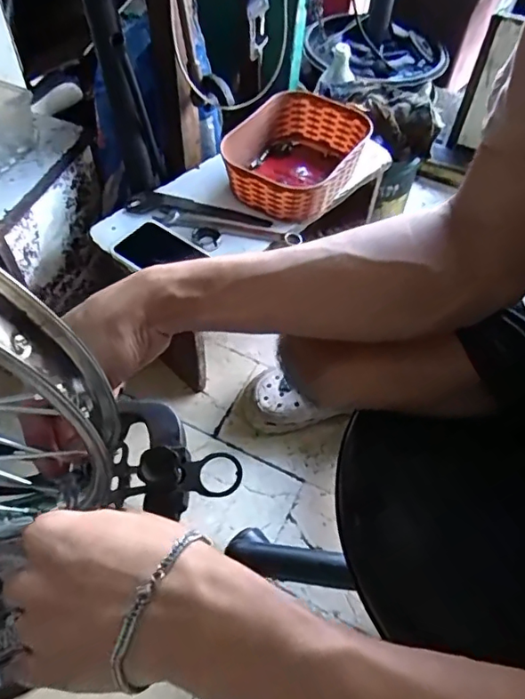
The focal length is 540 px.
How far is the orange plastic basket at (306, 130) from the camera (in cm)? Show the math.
Edge pixels: (321, 95), (263, 213)
Real span ≈ 19.0 cm
Span in the image = √((321 - 263)² + (213 - 95)²) = 131 px
Depth = focal length × real span / span in the image = 540 × 19.0 / 131 = 78.3 cm
